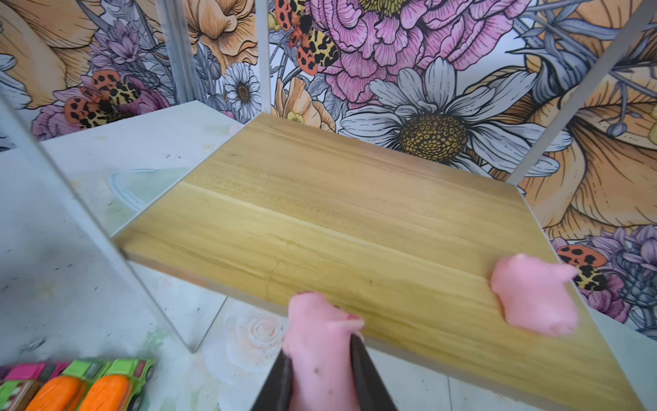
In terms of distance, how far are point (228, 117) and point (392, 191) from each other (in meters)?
0.537

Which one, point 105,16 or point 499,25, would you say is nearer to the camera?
point 499,25

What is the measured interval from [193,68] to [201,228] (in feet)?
2.150

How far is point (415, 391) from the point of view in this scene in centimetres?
24.7

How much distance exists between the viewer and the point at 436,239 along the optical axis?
0.562ft

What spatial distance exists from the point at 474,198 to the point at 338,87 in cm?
32.3

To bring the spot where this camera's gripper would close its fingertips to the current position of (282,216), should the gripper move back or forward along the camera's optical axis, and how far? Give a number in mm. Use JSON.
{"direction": "forward", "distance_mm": 68}

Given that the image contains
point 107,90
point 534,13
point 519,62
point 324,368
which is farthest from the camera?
point 107,90

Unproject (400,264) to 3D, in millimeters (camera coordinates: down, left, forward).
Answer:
(29, -51, 149)

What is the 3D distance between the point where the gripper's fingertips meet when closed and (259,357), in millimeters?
189

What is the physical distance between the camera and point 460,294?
141 millimetres

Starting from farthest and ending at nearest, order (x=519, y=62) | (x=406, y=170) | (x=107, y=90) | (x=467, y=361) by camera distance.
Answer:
(x=107, y=90) → (x=519, y=62) → (x=406, y=170) → (x=467, y=361)

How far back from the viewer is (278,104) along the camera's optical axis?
0.529 m

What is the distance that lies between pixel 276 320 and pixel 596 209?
18.02 inches

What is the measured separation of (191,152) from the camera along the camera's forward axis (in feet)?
1.539

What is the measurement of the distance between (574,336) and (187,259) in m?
0.228

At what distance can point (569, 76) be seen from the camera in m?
0.275

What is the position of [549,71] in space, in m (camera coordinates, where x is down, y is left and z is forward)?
(-0.167, -0.277, 0.282)

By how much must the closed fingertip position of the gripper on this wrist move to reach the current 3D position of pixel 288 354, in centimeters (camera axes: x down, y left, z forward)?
(-0.6, 1.1, -1.4)

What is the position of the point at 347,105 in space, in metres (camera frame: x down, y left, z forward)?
(-0.200, -0.048, 0.441)

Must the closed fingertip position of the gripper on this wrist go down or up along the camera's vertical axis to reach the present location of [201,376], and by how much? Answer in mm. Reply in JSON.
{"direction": "down", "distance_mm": 97}

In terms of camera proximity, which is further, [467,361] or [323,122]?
[323,122]

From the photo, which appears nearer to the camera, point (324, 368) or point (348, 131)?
point (324, 368)

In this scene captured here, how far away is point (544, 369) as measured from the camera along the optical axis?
11.9 centimetres

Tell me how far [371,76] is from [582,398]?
0.419 metres

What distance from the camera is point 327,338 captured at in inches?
3.22

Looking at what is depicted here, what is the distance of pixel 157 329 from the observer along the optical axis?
250 mm
